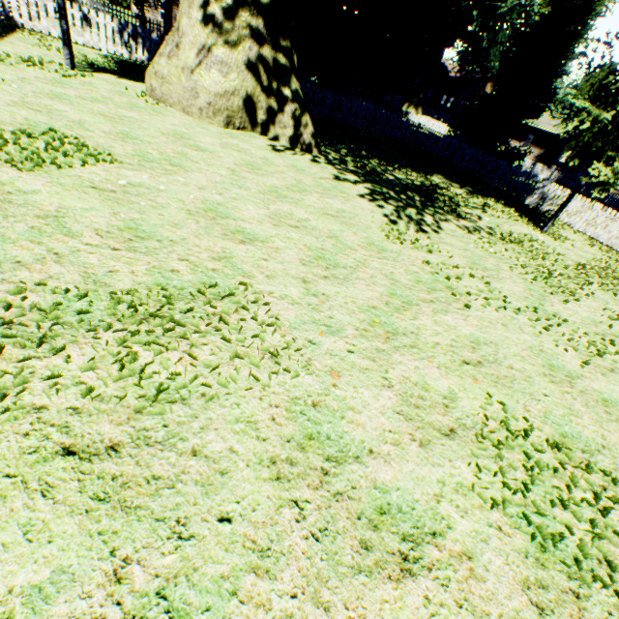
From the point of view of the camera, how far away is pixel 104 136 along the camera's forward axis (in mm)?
6086

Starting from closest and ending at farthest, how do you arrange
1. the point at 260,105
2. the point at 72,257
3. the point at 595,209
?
the point at 72,257
the point at 260,105
the point at 595,209

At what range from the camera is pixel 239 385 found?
2.68m

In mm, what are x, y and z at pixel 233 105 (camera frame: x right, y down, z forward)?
(-2212, -5931, 9016)

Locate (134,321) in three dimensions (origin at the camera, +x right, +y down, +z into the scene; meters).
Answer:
(-1.59, 0.11, 2.83)

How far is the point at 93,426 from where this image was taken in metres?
2.09

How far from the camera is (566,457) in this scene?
3168 mm

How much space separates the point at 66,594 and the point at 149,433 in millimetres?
840

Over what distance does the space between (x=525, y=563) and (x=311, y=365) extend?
219cm

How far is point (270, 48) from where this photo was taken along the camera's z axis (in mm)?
8820

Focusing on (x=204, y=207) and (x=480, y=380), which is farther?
(x=204, y=207)

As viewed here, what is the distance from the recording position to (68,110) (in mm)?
6594

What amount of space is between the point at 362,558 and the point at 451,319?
11.5 ft

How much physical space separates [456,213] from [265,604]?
11.7 m

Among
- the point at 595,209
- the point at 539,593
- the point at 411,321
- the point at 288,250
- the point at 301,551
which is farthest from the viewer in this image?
the point at 595,209

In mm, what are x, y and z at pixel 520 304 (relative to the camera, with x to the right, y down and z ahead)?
(4020, -101, 5887)

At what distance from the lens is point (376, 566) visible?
6.44 feet

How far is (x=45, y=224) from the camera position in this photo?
354 centimetres

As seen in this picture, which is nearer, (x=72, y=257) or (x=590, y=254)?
(x=72, y=257)

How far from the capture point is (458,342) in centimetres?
421

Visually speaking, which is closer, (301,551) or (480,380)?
(301,551)

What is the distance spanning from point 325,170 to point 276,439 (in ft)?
28.2

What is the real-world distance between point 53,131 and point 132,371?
576 centimetres
